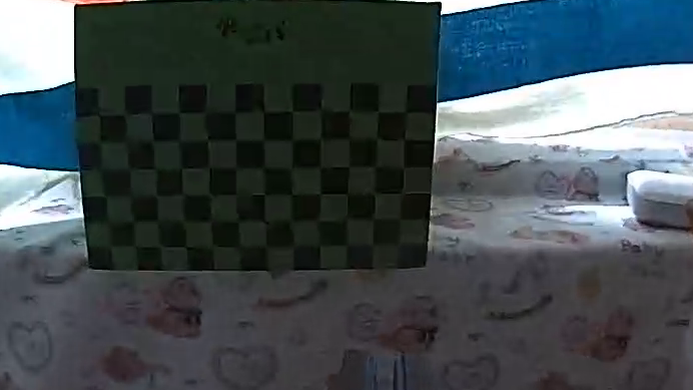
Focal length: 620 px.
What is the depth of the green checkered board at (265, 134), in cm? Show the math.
Real size ≈ 17.3 cm
Edges: (76, 132), (435, 137)
Size in the image = sqrt((435 - 76)^2 + (137 - 132)^2) = 359 px
Depth = focal length * real size / size in the image = 620 * 17.3 / 359 = 29.9 cm
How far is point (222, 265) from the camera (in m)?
0.30
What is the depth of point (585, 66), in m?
0.44
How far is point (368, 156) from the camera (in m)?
0.29
